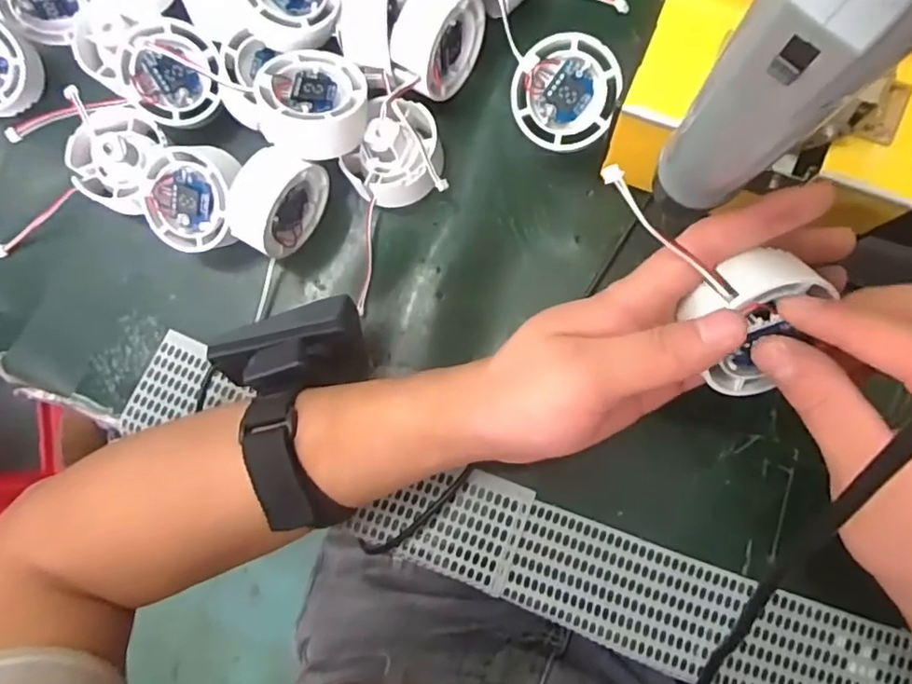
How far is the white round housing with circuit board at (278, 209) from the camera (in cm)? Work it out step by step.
Edges: (299, 157), (250, 246)
Physical size ≈ 5.4 cm
Size in the image = √((299 - 250)² + (246 - 157)²) = 102 px
Focal length ≈ 600 px
Distance from the camera = focal length · physical size / size in the image = 600 · 5.4 / 102 = 31.8 cm
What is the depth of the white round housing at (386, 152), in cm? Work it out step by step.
Edges: (386, 96), (386, 208)
Physical size ≈ 6.0 cm
Size in the image = 208 - 96 = 112 px
Distance from the camera = focal length · physical size / size in the image = 600 · 6.0 / 112 = 32.1 cm
